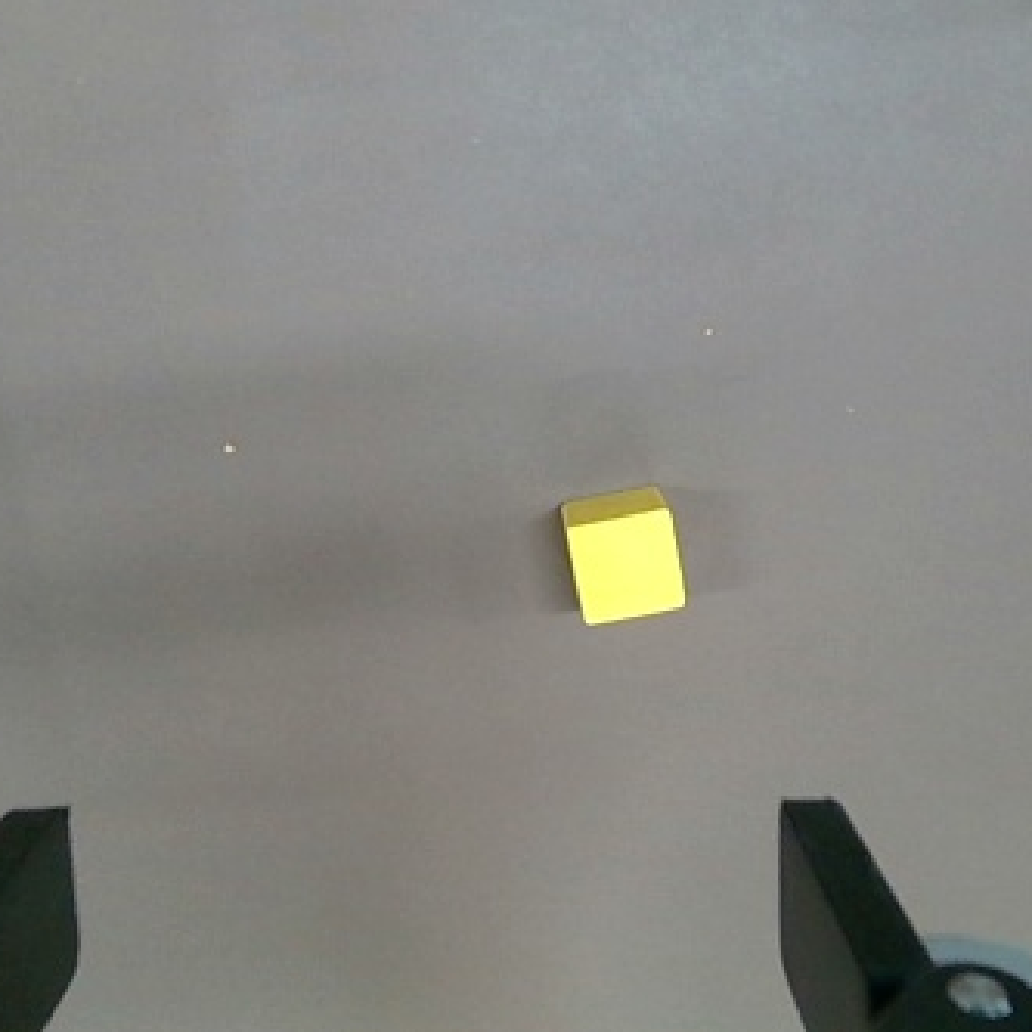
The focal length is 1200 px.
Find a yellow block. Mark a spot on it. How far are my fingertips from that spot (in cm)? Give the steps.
Where the fingertips would meet: pixel (427, 825), depth ≈ 16.4 cm
Yellow block: pixel (624, 562), depth ≈ 56.5 cm
Forward = object depth − fingertip depth = 56.5 − 16.4 = 40.1 cm
Right of the fingertips ≈ 6.6 cm
Down from the fingertips ≈ 2.2 cm
Distance = √(forward² + right² + down²) = √(40.1² + 6.6² + 2.2²) = 40.7 cm
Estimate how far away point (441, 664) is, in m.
0.63
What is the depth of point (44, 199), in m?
0.59
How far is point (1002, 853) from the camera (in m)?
0.65
